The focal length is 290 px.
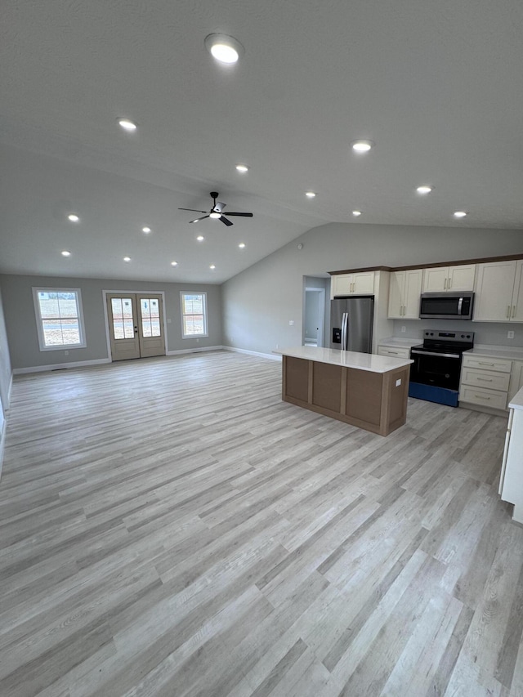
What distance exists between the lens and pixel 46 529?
216 cm

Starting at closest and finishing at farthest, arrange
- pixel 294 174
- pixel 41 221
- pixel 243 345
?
pixel 294 174, pixel 41 221, pixel 243 345

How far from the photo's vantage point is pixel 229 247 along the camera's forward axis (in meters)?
7.21

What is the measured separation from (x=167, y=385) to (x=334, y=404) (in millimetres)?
3527

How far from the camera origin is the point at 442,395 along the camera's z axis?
461cm

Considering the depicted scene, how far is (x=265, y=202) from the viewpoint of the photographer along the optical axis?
16.0 feet

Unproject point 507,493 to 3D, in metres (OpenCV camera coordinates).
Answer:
(1.89, 1.11, 2.21)

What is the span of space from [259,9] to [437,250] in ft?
16.4

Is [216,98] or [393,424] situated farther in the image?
[393,424]

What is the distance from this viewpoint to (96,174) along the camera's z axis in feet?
13.1

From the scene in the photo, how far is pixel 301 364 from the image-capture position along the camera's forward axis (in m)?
4.54

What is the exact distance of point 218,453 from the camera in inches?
126

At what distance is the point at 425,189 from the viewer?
106 inches

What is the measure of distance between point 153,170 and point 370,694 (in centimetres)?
495

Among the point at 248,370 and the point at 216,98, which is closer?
the point at 216,98

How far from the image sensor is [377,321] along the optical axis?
5344 mm

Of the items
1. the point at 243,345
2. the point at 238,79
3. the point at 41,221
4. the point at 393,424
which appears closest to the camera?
the point at 238,79

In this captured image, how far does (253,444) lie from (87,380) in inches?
193

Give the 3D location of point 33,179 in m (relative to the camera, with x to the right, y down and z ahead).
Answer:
(-3.04, -2.25, 3.84)

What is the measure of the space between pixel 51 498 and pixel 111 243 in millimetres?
5167

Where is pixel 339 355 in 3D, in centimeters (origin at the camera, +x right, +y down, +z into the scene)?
(116, 10, 428)

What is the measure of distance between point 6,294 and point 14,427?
14.8 ft

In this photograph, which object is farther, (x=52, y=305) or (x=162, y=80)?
(x=52, y=305)
